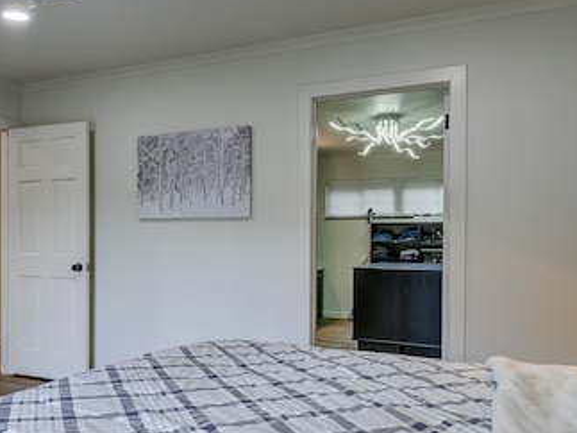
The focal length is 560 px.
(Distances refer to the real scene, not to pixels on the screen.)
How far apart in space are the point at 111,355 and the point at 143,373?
8.05 ft

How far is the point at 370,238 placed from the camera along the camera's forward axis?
794 centimetres

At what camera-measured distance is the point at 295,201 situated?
3.66 metres

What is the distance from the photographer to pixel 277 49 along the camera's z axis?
373 cm

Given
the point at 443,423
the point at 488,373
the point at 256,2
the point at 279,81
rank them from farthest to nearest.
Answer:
1. the point at 279,81
2. the point at 256,2
3. the point at 488,373
4. the point at 443,423

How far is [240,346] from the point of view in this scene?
2370 millimetres

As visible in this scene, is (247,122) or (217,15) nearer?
(217,15)

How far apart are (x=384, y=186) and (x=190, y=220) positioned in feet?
14.8

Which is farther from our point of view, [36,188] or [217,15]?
[36,188]

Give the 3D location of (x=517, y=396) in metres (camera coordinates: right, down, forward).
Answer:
(0.59, 0.48, 1.57)

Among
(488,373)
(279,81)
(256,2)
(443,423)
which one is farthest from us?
(279,81)

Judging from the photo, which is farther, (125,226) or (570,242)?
(125,226)

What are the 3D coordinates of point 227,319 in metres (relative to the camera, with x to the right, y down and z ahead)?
(-0.43, 0.70, 3.78)

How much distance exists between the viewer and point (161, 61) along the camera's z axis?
397 cm

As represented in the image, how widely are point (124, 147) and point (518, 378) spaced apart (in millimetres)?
3180

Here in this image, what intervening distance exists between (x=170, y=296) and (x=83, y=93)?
176 centimetres

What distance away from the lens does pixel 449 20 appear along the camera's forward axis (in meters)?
3.38

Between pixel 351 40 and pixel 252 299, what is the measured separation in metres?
1.74

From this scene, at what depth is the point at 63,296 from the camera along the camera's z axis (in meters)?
4.10

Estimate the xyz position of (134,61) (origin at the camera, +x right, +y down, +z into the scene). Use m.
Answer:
(-1.11, -1.11, 3.95)

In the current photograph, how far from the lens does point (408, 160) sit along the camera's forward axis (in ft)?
25.9

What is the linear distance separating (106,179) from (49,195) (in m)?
0.50

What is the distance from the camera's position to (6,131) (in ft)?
14.2
